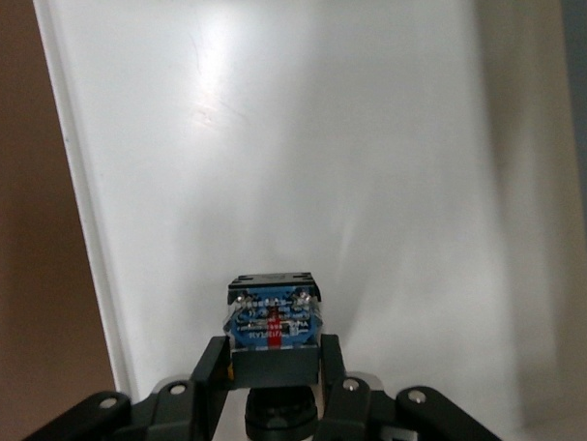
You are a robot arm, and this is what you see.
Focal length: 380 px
range the surface at (416, 412) to the surface at (411, 211) - 6.6 inches
the surface at (363, 292) to the blue relay at (273, 325) dist - 2.9 inches
the surface at (363, 292) depth - 10.1 inches
